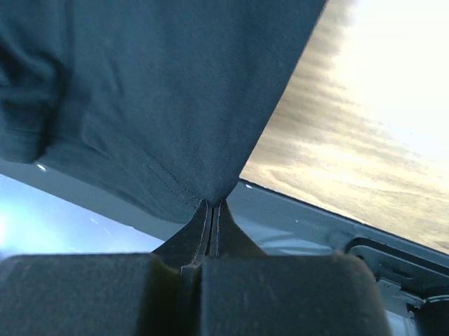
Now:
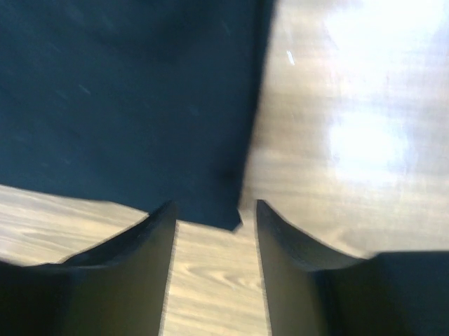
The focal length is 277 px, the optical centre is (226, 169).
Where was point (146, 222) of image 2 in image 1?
on the gripper
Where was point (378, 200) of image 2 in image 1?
out of view
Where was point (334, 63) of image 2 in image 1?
out of view
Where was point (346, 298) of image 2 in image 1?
on the gripper
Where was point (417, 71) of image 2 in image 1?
out of view
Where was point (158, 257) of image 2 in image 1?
on the gripper
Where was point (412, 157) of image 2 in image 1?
out of view
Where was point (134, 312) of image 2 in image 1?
on the gripper
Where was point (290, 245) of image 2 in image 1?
on the gripper
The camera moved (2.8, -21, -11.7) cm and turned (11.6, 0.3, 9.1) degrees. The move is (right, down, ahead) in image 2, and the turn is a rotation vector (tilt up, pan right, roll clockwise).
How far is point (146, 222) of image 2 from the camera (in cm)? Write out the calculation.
Match in image 1: it moves with the camera, so can't triangulate
Depth by eye ~ 10.9 cm
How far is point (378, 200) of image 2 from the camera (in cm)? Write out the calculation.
Match in image 1: out of view, so can't triangulate
Depth by eye ~ 18.1 cm
